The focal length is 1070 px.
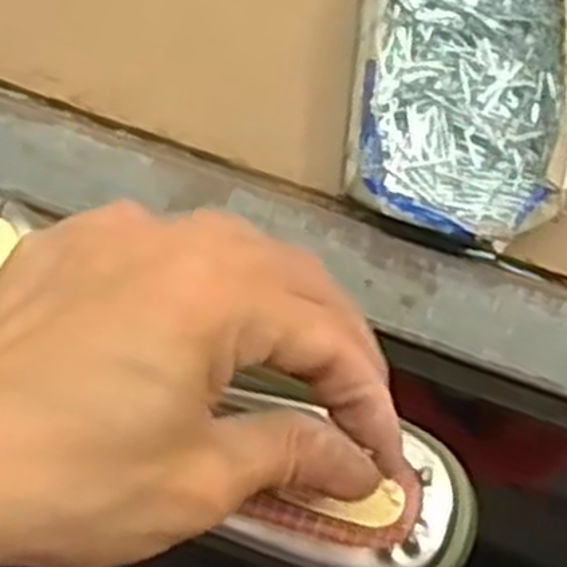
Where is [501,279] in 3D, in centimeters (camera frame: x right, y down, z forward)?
(8.0, -0.2, 39.7)

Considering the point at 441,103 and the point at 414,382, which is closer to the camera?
the point at 441,103

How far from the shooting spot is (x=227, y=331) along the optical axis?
0.252m

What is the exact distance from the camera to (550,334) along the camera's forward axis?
0.388m

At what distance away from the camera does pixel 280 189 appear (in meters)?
0.405

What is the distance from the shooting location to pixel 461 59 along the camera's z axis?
0.416 meters

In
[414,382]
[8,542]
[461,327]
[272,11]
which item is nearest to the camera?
[8,542]

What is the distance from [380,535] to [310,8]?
22.3cm

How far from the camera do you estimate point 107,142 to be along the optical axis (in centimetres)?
41.2

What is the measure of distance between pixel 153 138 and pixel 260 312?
0.574 ft

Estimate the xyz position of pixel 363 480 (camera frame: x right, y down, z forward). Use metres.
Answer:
(0.021, 0.052, 0.290)

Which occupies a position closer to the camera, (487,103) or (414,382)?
(487,103)

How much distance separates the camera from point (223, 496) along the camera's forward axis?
0.258 metres

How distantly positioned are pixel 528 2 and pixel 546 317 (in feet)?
0.411

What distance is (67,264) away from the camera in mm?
271

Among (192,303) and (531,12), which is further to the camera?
(531,12)

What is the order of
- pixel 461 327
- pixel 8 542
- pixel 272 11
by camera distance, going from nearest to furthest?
pixel 8 542, pixel 461 327, pixel 272 11

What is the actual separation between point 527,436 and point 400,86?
1.124ft

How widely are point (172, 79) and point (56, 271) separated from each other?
17.2 centimetres

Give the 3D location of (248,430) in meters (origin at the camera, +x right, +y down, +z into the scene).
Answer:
(-0.009, 0.037, 0.273)

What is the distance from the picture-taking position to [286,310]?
266 millimetres

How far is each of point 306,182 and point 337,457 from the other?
0.146 m

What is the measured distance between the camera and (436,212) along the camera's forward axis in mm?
383
